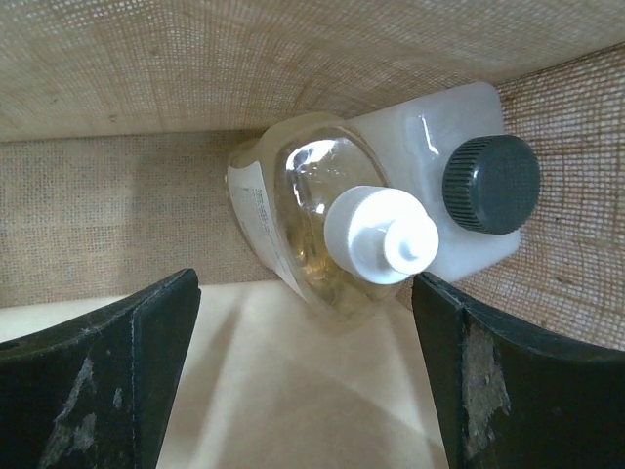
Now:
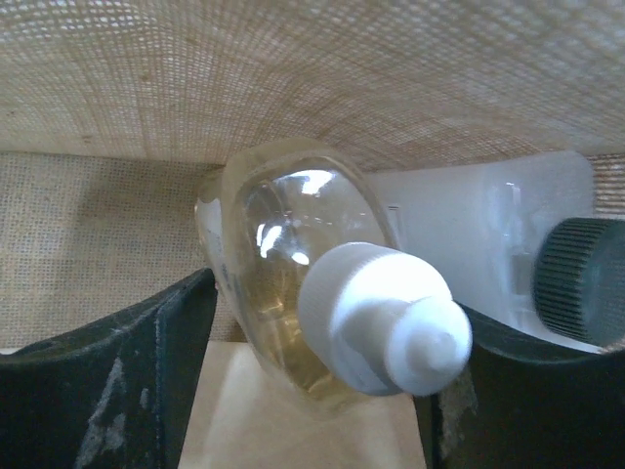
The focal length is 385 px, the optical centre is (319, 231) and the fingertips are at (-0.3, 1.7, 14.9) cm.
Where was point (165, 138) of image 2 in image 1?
[175, 109]
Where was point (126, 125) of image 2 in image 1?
[143, 100]
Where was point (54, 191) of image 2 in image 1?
[89, 169]
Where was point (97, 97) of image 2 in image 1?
[118, 76]
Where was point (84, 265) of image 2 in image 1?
[123, 229]
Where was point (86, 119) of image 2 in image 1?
[110, 99]
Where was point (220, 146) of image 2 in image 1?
[221, 110]
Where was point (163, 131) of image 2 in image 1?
[173, 102]
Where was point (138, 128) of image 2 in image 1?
[152, 102]
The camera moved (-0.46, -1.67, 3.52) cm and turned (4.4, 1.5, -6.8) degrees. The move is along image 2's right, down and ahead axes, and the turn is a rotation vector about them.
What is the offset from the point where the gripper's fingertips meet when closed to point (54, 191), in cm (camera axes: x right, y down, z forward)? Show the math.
Match in image 1: (89, 169)
Lens distortion: small
Without the rotation = (89, 169) rotated by (-4.4, -1.5, 6.8) degrees = (85, 171)
Shift in x = 85 - 54 = 31 px
Pixels from centre = 85 - 319 = -234 px
Depth = (focal length × move right - pixels from centre × move ahead) / shift = (385 × (-0.46) - (-234) × 3.52) / 31 = (-177.1 - (-823.68)) / 31 = 646.58 / 31 = 20.9 cm
Right of the camera ≈ -14.6 cm
Down from the camera ≈ -2.2 cm
From the fingertips = (right, down, depth) - fingertips = (-14.6, -2.2, 20.9) - (-0.3, 1.7, 14.9) = (-14.3, -3.9, 6.0) cm
Between the fingers? no
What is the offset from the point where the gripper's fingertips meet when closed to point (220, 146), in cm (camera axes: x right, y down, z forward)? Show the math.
Match in image 1: (221, 110)
Lens distortion: small
Without the rotation = (221, 110) rotated by (-4.4, -1.5, 6.8) degrees = (226, 130)
Shift in y = 130 - 146 = -16 px
Pixels from centre = 130 - 231 = -101 px
Depth = (focal length × move down - pixels from centre × move ahead) / shift = (385 × (-1.67) - (-101) × 3.52) / (-16) = (-642.95 - (-355.52)) / (-16) = -287.43 / (-16) = 18.0 cm
Right of the camera = (x - centre x) × depth / focal length = (220 - 319) × 18.0 / 385 = -4.6 cm
Down from the camera = (y - centre y) × depth / focal length = (146 - 231) × 18.0 / 385 = -4.0 cm
From the fingertips = (right, down, depth) - fingertips = (-4.6, -4.0, 18.0) - (-0.3, 1.7, 14.9) = (-4.3, -5.7, 3.1) cm
Between the fingers? no
